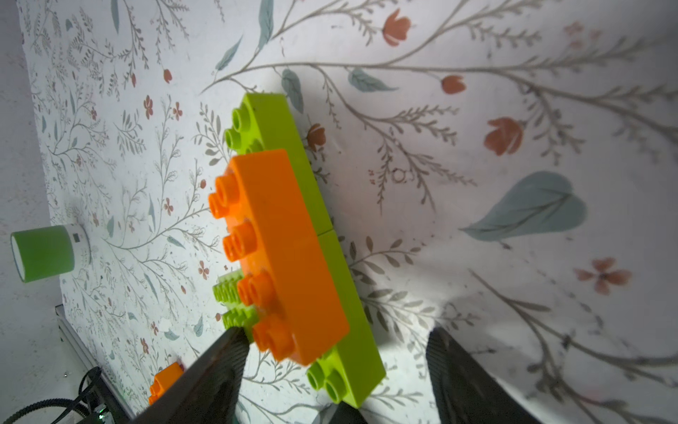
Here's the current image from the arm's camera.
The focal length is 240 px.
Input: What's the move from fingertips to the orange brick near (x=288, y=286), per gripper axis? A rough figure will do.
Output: Left: 17 millimetres, up: 31 millimetres, back: 3 millimetres
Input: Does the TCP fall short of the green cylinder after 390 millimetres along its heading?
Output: No
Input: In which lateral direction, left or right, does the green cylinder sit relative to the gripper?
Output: Left
